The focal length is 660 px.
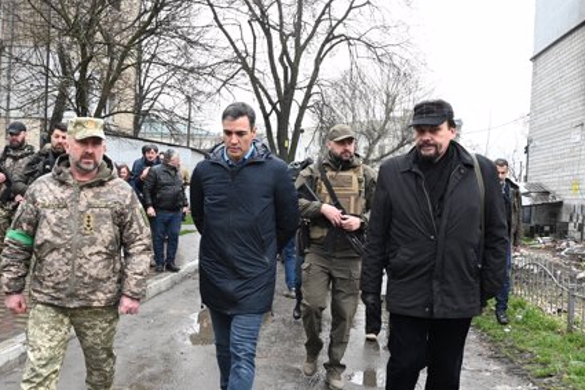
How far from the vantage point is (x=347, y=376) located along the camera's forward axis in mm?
5693

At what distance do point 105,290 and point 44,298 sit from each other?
321 mm

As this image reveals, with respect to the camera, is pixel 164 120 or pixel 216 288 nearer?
pixel 216 288

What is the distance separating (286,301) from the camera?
9.55m

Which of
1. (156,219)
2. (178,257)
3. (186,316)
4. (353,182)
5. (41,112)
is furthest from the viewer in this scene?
(41,112)

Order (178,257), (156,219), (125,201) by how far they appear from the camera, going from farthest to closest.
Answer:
1. (178,257)
2. (156,219)
3. (125,201)

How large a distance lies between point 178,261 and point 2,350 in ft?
23.3

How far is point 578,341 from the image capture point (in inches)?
276

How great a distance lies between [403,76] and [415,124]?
26.7 metres

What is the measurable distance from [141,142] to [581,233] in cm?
1462

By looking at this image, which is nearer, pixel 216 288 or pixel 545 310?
pixel 216 288

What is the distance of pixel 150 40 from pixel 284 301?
13.7 meters

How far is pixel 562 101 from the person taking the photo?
2423cm

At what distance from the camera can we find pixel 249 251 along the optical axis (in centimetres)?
387

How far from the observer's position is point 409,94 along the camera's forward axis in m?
44.4

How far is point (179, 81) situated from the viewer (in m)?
21.9

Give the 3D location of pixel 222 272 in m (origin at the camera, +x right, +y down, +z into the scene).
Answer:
(-0.41, 0.45, 3.86)

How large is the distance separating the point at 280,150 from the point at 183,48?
10498mm

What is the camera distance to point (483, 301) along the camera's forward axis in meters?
3.65

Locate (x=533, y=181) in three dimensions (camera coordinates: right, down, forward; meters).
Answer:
(9.73, -0.54, 26.92)

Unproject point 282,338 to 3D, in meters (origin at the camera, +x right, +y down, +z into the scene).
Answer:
(-0.10, 1.54, 7.07)

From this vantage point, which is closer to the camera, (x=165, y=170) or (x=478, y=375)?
(x=478, y=375)

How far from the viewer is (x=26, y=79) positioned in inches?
770
